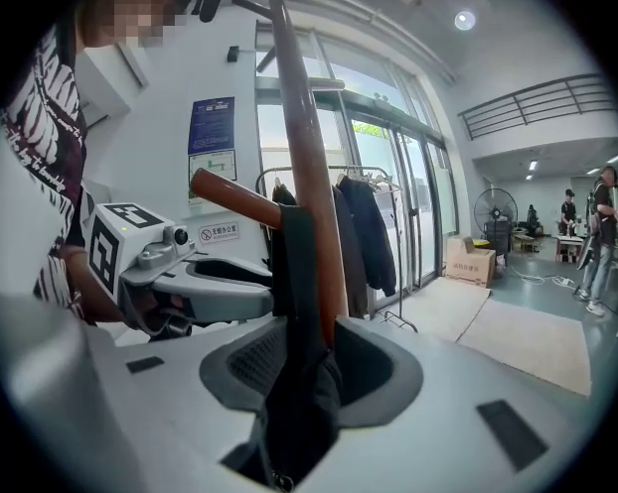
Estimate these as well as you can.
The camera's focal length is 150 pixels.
pixel [452, 251] distance to camera	72 inches.
straight-line distance pixel [452, 251] to pixel [246, 250]	111 inches.
depth of pixel [256, 155]	33 inches.
camera range to pixel [216, 273]	6 inches.
larger camera distance pixel [370, 278] or pixel [425, 128]	Pixel [425, 128].
range to pixel [411, 227]	68 inches.
